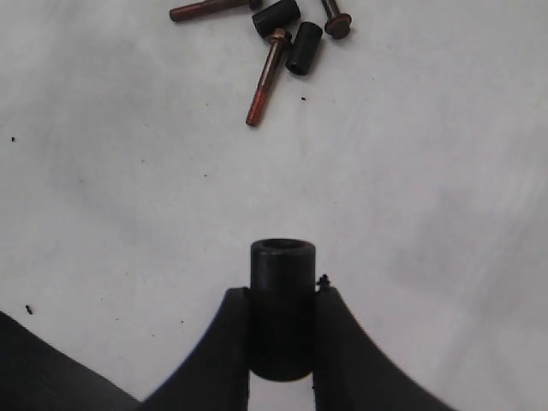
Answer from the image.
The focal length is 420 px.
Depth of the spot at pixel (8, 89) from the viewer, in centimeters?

The camera is 35.8 cm from the spot at pixel (8, 89).

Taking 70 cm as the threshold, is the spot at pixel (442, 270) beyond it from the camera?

No.

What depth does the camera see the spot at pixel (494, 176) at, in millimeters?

It's about 289 mm away.

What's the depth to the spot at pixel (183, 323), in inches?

Roughly 12.0 in from the viewpoint.

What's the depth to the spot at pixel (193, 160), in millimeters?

About 324 mm.

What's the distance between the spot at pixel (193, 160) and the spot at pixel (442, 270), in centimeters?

I'd say 19.6 cm.

